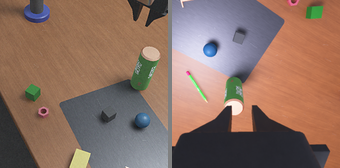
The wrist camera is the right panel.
Identify the one closer to the camera: the ball at (209, 49) or the pencil at (196, 85). Answer: the ball
Estimate depth: the nut at (296, 1). Roughly is fine. Answer: 379 millimetres
nearer the camera? the cube at (238, 37) or the point at (315, 101) Answer: the cube at (238, 37)
From the camera's point of view, which is nearer: the point at (327, 107) or the hex key at (187, 0)? Answer: the hex key at (187, 0)
Find how much deeper the point at (313, 142) is than the point at (213, 27) in this image. Roughly is fine. Answer: 292 millimetres
I'm checking: the point at (236, 89) further than 700 millimetres from the camera? Write 1 for yes and 0 for no. Answer: 0
Say the depth of the can at (234, 95). Roughly is fine. Answer: 365 millimetres
